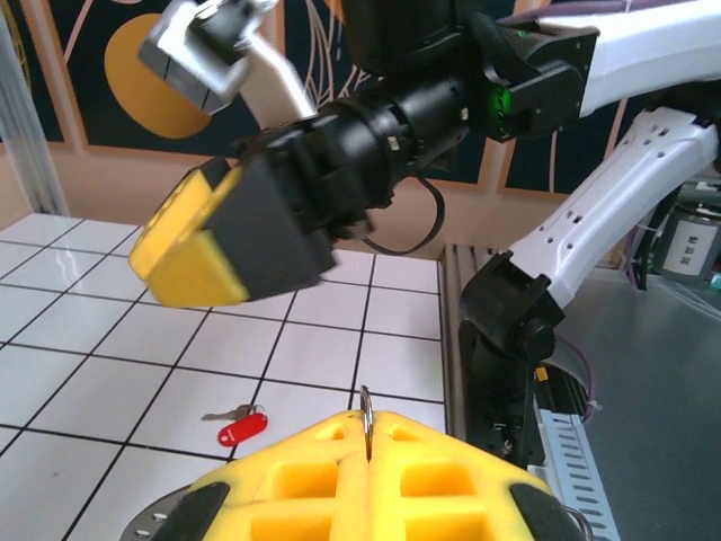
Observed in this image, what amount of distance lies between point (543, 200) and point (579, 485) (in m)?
0.44

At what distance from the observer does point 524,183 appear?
0.69 m

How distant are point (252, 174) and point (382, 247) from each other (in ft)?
1.99

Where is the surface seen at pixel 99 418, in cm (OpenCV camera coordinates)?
(-25.2, 14.2, 43.0)

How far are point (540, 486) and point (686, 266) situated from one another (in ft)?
2.55

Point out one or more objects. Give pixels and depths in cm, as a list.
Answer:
- keys [239, 426]: 42.8 cm

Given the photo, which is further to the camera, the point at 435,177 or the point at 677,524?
the point at 435,177

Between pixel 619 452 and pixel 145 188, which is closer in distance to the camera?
pixel 619 452

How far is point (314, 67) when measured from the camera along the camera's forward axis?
0.65 m

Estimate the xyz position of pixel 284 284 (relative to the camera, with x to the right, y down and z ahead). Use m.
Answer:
(-0.031, 0.005, 0.187)

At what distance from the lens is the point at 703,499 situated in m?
0.40

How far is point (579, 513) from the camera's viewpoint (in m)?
0.38

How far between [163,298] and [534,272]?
0.32 meters

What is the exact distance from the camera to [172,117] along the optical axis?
2.340 feet

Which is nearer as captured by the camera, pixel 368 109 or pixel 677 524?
pixel 368 109

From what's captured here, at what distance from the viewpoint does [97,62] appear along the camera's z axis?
2.232 ft

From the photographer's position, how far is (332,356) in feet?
1.71

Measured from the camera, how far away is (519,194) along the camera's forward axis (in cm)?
70.5
